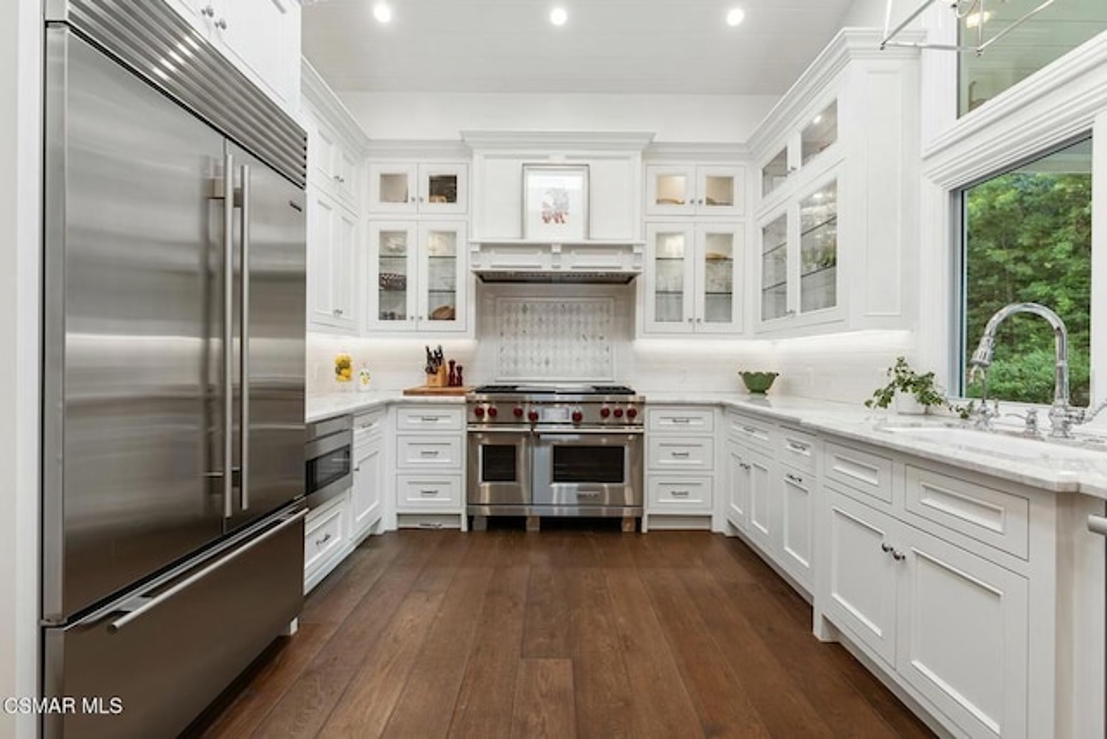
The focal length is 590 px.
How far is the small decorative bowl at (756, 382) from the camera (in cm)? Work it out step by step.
Edges: (738, 374), (779, 375)
True span: about 29.6 cm
Span in pixels = sqrt((779 - 738)^2 + (375 - 374)^2) = 41 px
Depth = focal length * true span / span in pixels = 590 * 29.6 / 41 = 426.0 cm
